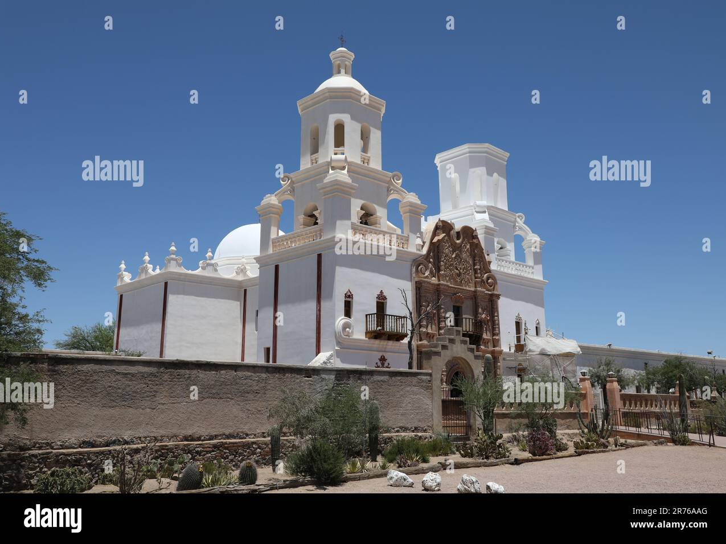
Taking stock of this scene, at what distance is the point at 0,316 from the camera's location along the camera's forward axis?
500 inches

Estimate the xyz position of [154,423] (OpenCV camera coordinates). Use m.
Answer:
(-5.16, 3.73, 15.28)

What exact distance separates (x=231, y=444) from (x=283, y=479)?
103 inches

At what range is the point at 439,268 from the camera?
28.8 meters

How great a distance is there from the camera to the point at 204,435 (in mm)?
16143

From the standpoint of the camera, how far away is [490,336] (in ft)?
100

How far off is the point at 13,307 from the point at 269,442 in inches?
298

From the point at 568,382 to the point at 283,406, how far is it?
1771cm

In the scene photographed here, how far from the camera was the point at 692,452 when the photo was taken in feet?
66.6

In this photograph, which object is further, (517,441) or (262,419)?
(517,441)

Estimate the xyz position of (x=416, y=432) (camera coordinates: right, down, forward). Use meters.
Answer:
(1.81, 5.41, 20.85)

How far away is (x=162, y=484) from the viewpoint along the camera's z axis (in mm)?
14121

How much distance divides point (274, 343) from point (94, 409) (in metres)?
13.1

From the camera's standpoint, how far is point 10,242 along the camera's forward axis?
13227 millimetres

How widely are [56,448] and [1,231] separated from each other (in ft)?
16.0

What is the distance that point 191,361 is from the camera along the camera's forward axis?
53.5 feet

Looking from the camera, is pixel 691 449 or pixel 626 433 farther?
pixel 626 433

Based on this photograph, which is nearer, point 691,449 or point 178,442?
point 178,442

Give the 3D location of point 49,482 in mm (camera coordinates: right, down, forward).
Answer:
(-6468, 4337, 12762)

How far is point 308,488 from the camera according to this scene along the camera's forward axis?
1372 centimetres
